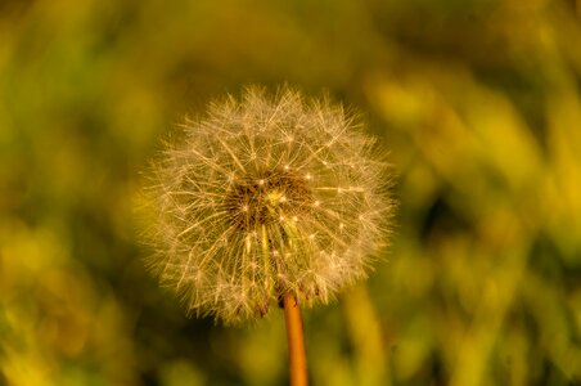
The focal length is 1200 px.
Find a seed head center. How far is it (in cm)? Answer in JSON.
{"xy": [268, 198], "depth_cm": 20.7}
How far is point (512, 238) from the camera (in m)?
0.26
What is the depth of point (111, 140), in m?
0.28
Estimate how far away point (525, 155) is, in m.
0.26
